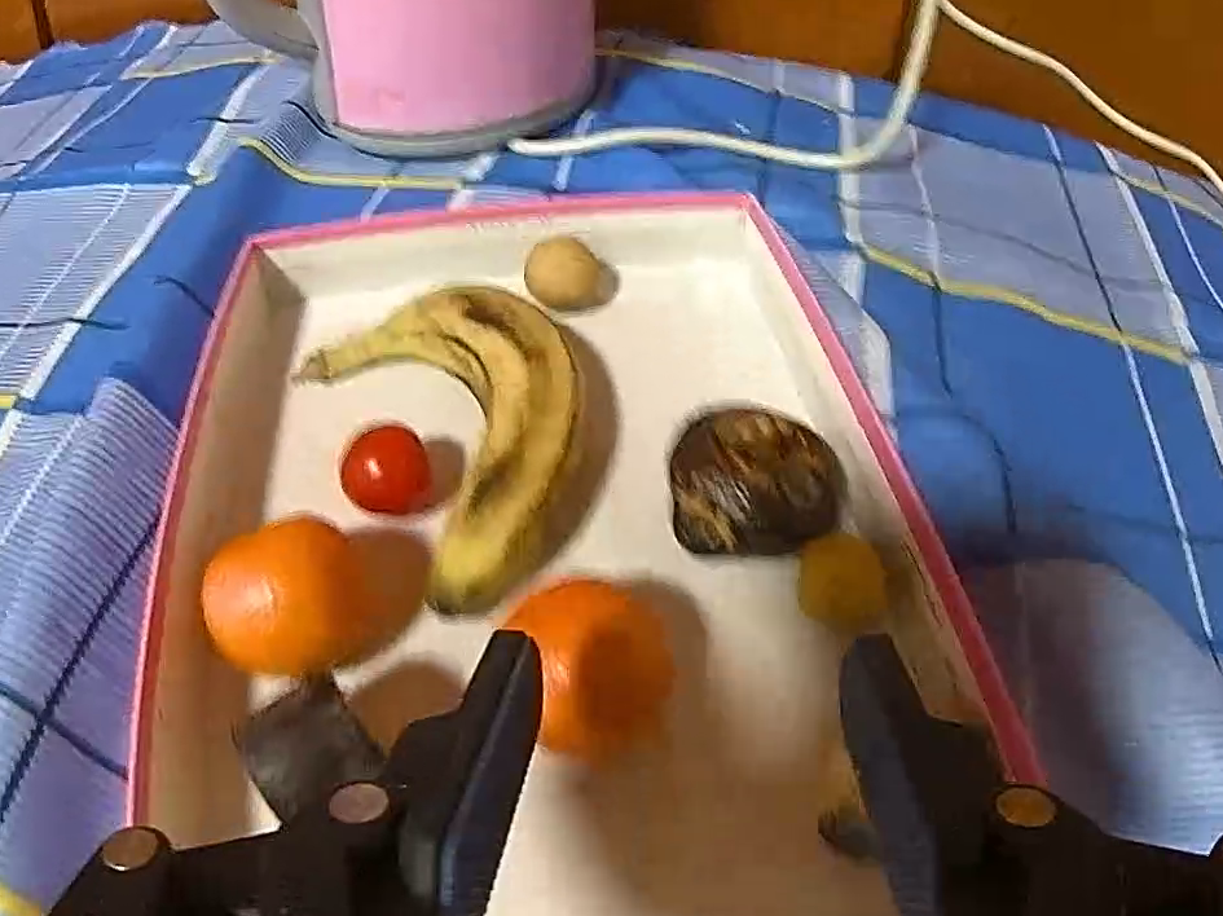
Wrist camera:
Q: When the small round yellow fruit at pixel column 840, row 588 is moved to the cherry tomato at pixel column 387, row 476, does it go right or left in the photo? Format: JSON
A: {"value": "left"}
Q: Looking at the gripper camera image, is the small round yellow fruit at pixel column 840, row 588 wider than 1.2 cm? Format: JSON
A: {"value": true}
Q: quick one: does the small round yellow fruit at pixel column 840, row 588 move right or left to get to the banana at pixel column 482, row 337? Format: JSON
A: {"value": "left"}
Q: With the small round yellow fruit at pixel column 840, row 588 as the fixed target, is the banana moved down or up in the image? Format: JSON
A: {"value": "down"}
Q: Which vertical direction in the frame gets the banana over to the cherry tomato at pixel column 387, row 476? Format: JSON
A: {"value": "down"}
